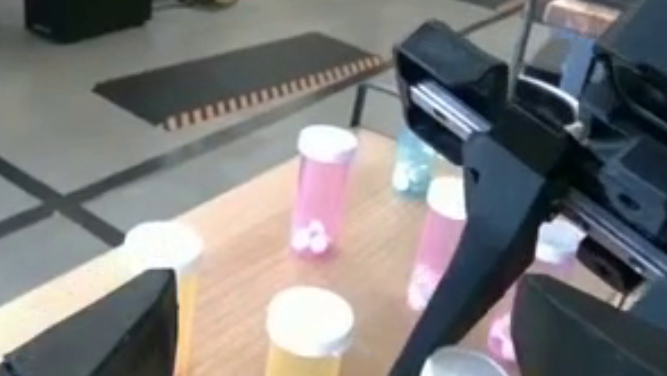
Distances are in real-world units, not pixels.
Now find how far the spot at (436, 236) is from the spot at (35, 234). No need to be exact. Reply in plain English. Going straight from the spot at (35, 234) to the spot at (436, 236) covers 6 feet.
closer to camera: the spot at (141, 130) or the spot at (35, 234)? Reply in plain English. In this photo, of the spot at (141, 130) and the spot at (35, 234), the one closer to the camera is the spot at (35, 234).
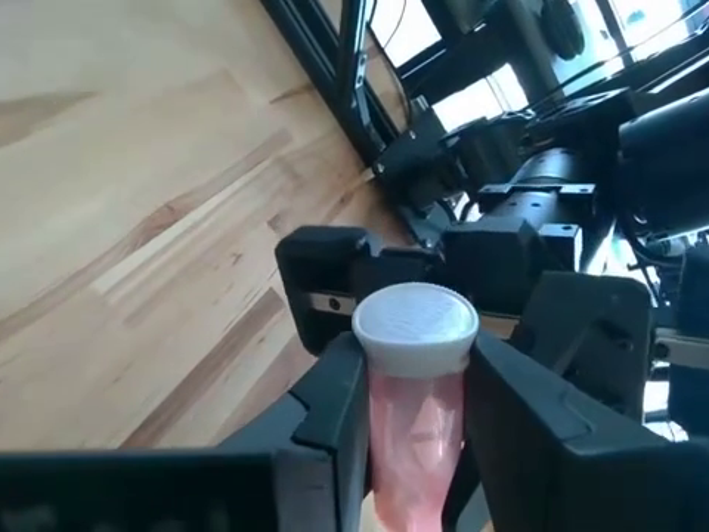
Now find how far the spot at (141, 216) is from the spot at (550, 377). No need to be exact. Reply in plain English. Going straight from the spot at (550, 377) to the spot at (141, 216) covers 1 foot.
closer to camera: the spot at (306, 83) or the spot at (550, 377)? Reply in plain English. In this photo, of the spot at (306, 83) and the spot at (550, 377), the one closer to the camera is the spot at (550, 377).
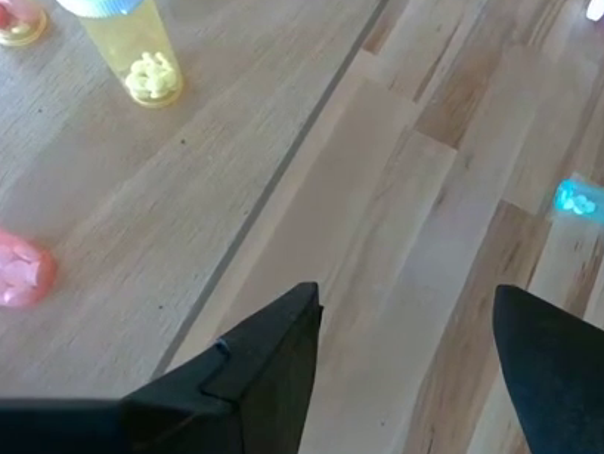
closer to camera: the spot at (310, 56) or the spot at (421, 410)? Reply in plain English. In this photo, of the spot at (310, 56) and the spot at (421, 410), the one closer to the camera is the spot at (310, 56).
